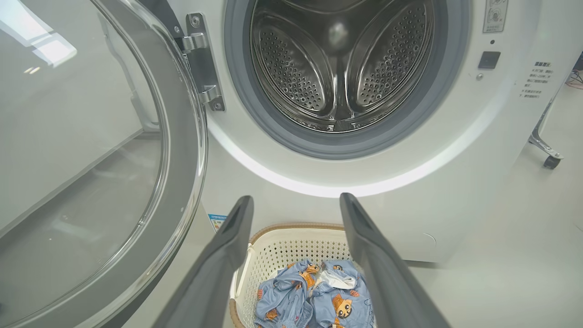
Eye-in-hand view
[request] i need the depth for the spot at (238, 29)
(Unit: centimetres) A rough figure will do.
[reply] 31 cm
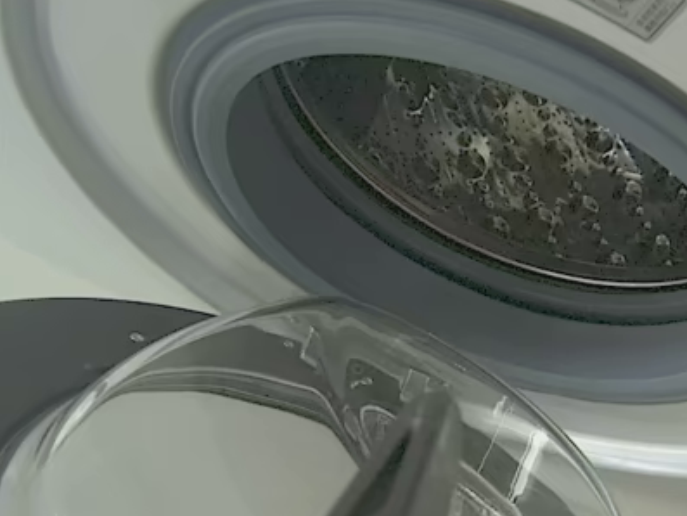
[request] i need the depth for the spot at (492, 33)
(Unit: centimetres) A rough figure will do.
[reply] 30 cm
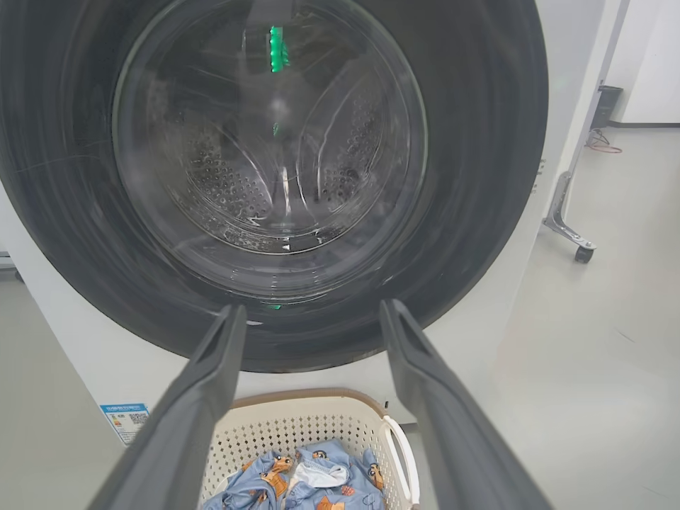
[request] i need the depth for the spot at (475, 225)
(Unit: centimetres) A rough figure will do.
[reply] 36 cm
